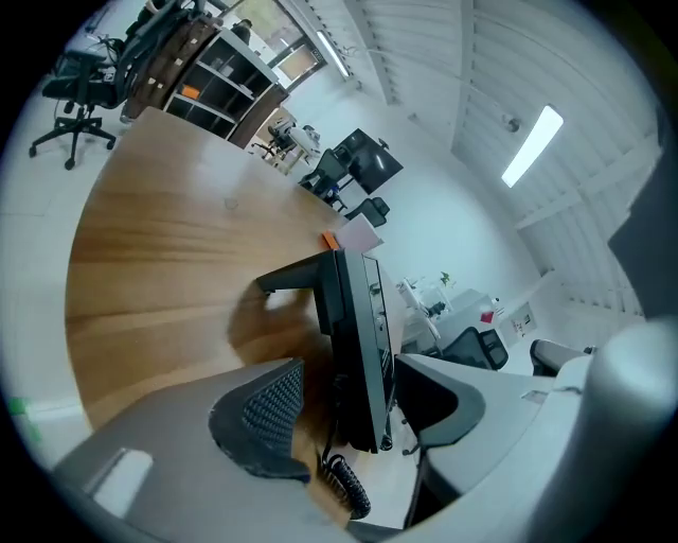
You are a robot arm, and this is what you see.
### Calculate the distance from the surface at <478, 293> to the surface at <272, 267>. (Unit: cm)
A string stretched from the surface at <478, 293> to the surface at <272, 267> would measure 217.7 centimeters.

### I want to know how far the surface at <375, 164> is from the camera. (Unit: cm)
The range from the camera to the surface at <375, 164> is 203.4 centimeters.

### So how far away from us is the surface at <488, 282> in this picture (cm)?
The distance between the lens and the surface at <488, 282> is 174.8 centimeters.

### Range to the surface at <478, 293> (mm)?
Looking through the camera, the surface at <478, 293> is about 1531 millimeters away.

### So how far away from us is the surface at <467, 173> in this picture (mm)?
The surface at <467, 173> has a depth from the camera of 1792 millimeters.

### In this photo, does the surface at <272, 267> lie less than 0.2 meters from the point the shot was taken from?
yes

